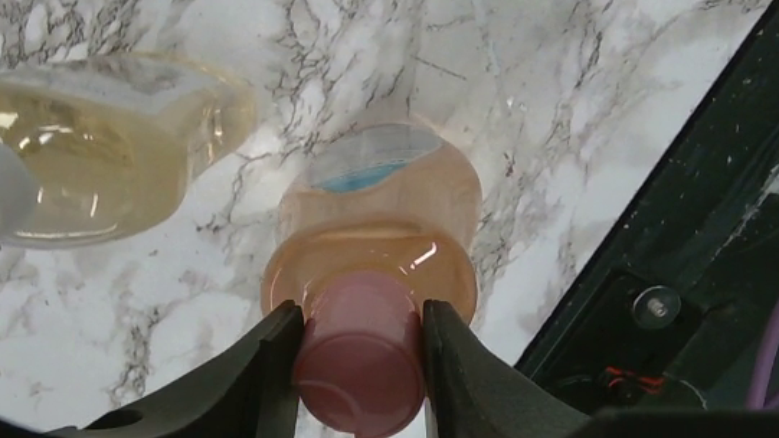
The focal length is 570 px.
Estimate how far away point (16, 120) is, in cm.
16.0
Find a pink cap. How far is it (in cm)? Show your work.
Location: (359, 376)
Endpoints: (298, 355), (421, 355)
Span in the image = 421 − 298 = 123 px
Physical span ≈ 2.7 cm
Distance from the camera = focal length × physical span / span in the image = 570 × 2.7 / 123 = 12.5 cm
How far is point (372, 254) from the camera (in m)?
0.154
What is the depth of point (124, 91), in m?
0.199
